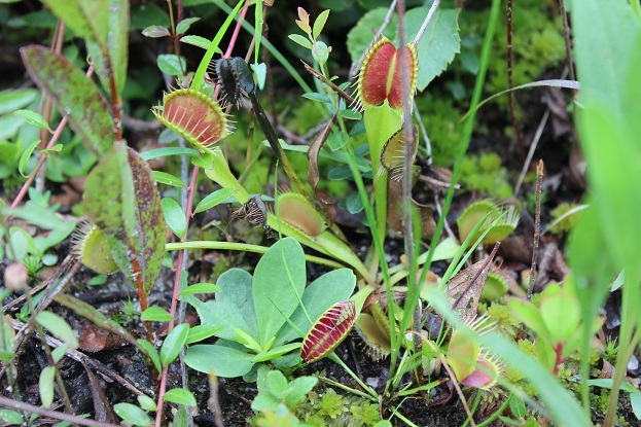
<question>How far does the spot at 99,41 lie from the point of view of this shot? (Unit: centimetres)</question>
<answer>Somewhere near 24.8 centimetres.</answer>
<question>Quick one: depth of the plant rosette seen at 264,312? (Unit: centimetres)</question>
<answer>Roughly 30.4 centimetres from the viewpoint.</answer>
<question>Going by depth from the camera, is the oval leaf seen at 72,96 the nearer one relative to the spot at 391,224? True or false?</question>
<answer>True</answer>
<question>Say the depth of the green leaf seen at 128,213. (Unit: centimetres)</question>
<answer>About 26.0 centimetres.</answer>
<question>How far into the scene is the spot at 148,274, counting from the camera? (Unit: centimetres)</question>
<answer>Roughly 27.4 centimetres.</answer>
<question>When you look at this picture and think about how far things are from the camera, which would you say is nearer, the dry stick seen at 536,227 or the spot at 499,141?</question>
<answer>The dry stick seen at 536,227 sits closer.</answer>
